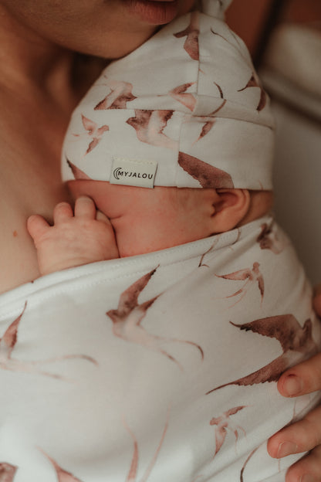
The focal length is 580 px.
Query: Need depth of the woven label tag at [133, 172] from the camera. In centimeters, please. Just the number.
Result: 34.9
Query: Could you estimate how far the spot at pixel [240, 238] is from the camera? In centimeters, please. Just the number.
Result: 37.3
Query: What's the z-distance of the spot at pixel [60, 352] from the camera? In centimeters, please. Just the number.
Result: 31.6
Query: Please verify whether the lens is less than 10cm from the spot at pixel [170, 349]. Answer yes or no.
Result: No.
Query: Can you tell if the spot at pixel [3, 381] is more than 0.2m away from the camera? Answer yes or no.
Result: Yes.
